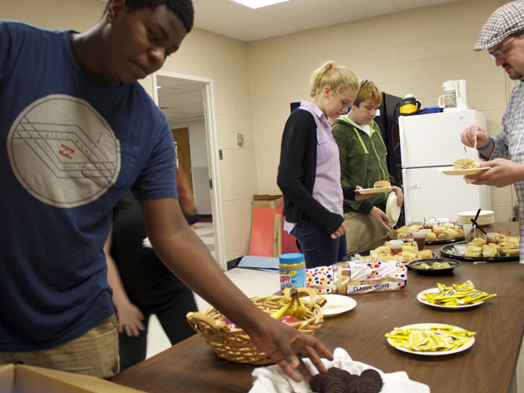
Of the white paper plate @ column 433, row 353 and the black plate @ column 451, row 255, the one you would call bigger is the black plate.
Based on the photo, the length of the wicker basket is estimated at 1.0 feet.
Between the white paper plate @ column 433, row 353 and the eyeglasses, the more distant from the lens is the eyeglasses.
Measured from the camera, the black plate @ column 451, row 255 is 8.1 feet away.
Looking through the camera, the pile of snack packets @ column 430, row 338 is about 5.1 feet away.
